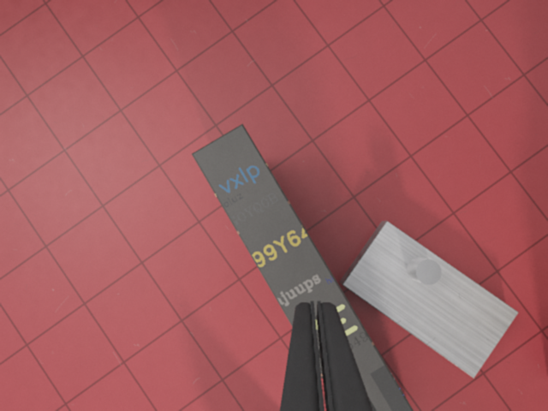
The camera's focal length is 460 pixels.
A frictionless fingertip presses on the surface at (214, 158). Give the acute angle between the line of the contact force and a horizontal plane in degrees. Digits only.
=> 90
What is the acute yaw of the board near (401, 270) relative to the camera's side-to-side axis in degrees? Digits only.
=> 35
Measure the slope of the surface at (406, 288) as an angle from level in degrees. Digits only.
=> 0
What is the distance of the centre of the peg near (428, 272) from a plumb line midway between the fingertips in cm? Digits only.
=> 7.4
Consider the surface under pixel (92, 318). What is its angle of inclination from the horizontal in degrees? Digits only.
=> 0
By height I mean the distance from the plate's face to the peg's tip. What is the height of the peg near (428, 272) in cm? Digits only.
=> 2.1
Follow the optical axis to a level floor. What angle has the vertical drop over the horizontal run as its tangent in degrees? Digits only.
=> 86
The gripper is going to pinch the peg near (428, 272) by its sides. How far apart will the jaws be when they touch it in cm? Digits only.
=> 1.5
